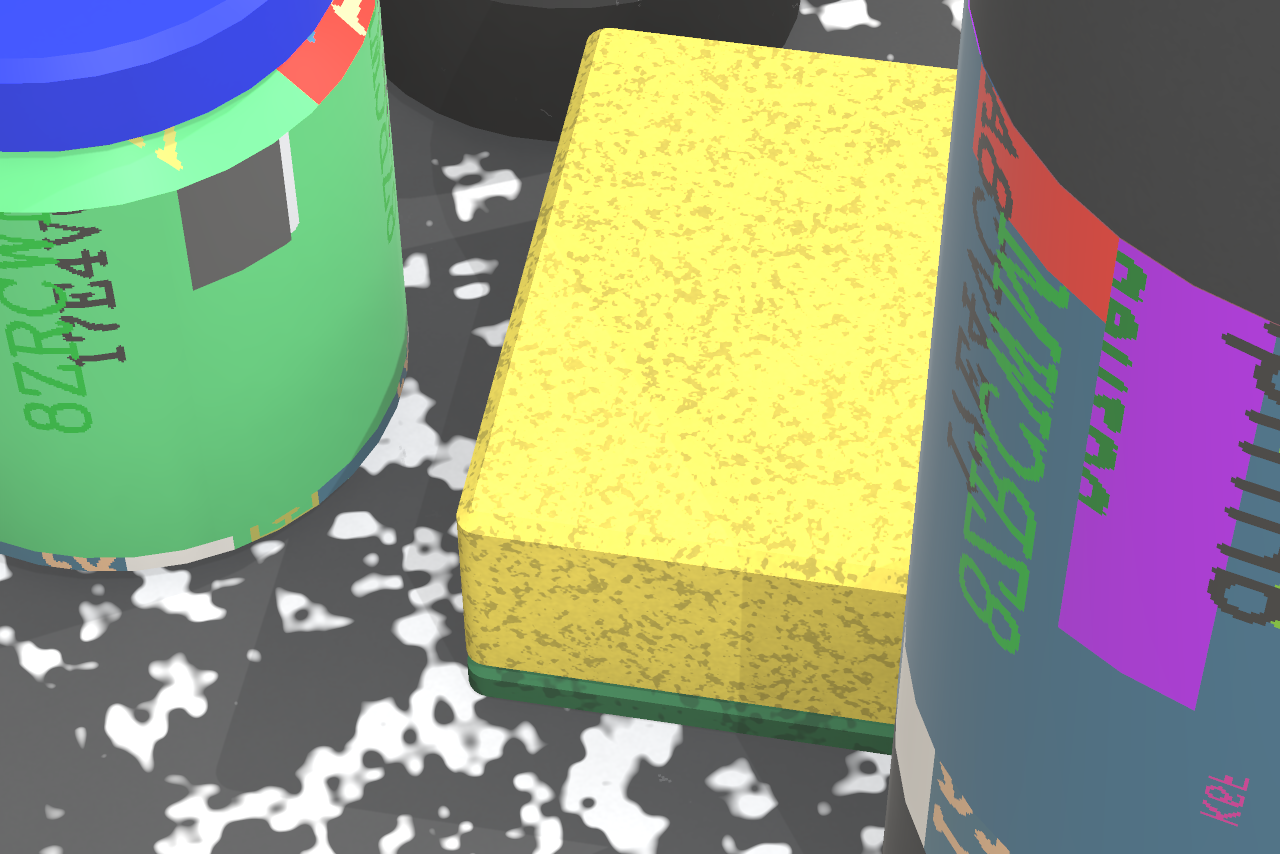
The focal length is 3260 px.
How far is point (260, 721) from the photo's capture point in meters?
0.427

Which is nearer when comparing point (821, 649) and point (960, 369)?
point (960, 369)

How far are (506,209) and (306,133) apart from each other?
94 mm

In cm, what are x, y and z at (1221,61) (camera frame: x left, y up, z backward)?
(-4.4, 2.8, -24.8)

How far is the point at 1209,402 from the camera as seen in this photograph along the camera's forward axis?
274mm

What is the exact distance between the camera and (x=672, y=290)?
425mm

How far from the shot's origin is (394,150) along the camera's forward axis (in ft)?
1.623

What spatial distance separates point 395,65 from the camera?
0.494 m

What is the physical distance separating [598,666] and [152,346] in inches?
2.76

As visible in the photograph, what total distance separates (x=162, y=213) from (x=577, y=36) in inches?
4.10

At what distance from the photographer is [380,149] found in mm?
420

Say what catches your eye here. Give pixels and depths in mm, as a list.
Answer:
- sponge (714, 395): 414 mm

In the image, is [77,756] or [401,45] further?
[401,45]

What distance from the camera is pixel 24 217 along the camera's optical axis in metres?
0.383

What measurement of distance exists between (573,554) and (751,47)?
0.090m

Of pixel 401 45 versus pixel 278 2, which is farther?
pixel 401 45

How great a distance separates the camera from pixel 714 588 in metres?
0.401

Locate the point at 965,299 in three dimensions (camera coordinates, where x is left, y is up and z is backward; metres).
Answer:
(-0.030, 0.012, -0.303)
